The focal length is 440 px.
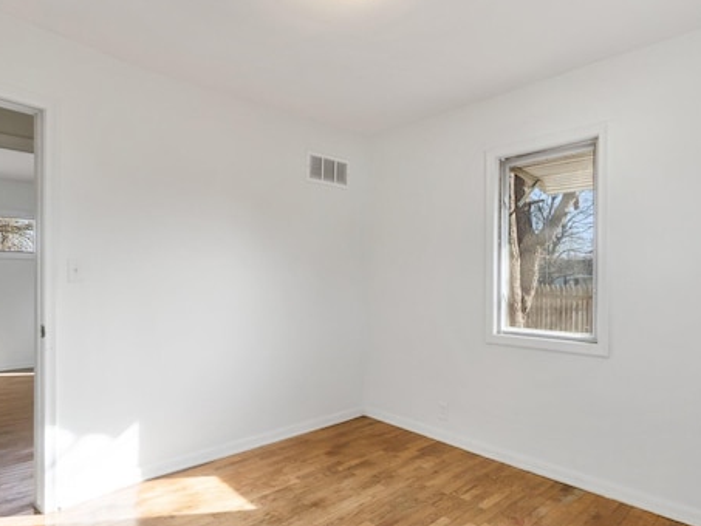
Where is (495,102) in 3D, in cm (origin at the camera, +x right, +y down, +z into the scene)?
(105, -114, 325)

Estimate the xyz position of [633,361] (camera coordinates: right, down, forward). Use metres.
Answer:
(1.63, 0.57, 2.52)

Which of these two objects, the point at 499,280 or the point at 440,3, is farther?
the point at 499,280

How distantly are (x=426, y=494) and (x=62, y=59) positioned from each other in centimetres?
324

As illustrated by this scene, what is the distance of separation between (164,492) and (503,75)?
3337 millimetres

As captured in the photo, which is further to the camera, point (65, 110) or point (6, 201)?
point (6, 201)

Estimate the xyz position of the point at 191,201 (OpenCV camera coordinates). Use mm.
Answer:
(-1083, -409, 3032)

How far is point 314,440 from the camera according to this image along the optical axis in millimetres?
3451

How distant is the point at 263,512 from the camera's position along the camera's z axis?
92.2 inches

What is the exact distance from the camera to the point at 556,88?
293 centimetres

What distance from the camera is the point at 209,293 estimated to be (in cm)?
312

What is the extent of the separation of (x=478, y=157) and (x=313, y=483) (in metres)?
2.55

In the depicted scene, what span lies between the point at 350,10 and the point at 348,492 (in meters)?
2.64

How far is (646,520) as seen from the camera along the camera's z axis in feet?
7.53

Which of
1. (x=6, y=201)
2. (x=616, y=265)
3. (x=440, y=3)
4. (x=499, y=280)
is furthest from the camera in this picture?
(x=6, y=201)

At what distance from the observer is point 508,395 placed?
308cm

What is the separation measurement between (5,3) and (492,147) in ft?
9.63

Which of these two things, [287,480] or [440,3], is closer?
[440,3]

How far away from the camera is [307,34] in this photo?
2474 mm

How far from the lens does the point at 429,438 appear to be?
3492 mm

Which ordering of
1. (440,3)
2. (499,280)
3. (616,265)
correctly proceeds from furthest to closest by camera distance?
(499,280)
(616,265)
(440,3)

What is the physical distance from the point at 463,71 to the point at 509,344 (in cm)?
184

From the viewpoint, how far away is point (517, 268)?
10.5ft
